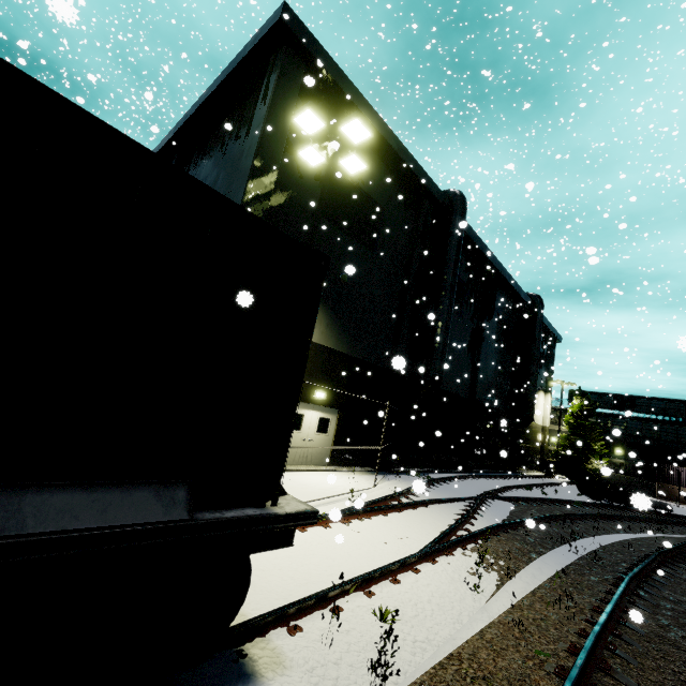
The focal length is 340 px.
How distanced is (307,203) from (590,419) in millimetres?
41245

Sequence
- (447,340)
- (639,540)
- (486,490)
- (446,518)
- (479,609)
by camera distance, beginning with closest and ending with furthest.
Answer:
(479,609) < (446,518) < (639,540) < (486,490) < (447,340)

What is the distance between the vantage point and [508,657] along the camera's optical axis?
165 inches

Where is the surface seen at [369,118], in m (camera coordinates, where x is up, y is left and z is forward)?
(9.86, -1.15, 15.06)

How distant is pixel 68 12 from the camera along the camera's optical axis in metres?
2.20

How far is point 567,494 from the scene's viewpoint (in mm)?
22672

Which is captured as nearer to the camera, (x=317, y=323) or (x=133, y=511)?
(x=133, y=511)

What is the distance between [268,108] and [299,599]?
1388 cm

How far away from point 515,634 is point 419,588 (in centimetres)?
135

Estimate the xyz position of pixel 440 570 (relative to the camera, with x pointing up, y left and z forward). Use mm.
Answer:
(-4054, -1727, 6105)

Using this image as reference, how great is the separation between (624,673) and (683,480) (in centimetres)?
4360

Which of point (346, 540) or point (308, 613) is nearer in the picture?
point (308, 613)

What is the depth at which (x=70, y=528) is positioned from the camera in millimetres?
2096

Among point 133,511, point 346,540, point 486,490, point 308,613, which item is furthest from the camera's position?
point 486,490

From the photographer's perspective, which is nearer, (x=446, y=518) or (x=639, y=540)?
(x=446, y=518)

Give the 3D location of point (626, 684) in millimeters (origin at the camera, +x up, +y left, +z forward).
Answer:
(-4024, -3342, 4043)

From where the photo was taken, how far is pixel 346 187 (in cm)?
1571

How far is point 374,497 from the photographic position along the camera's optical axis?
34.5 ft

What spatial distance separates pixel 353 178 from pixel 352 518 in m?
14.1

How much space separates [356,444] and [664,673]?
40.3 ft

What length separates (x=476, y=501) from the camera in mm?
11828

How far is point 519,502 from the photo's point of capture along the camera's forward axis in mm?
14898

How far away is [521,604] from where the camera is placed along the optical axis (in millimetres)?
5816
